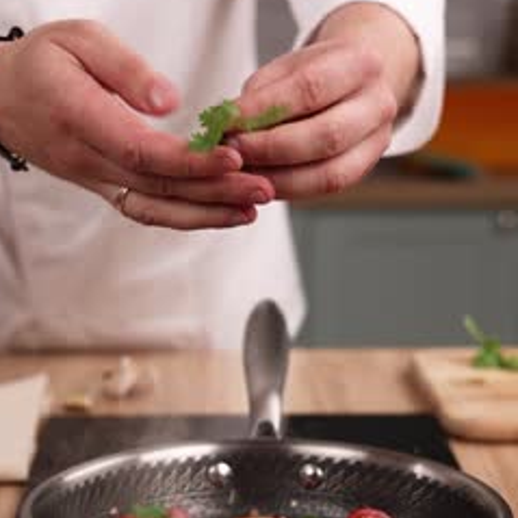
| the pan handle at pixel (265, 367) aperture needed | 0.02 m |
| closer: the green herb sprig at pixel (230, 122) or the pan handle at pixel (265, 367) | The green herb sprig |
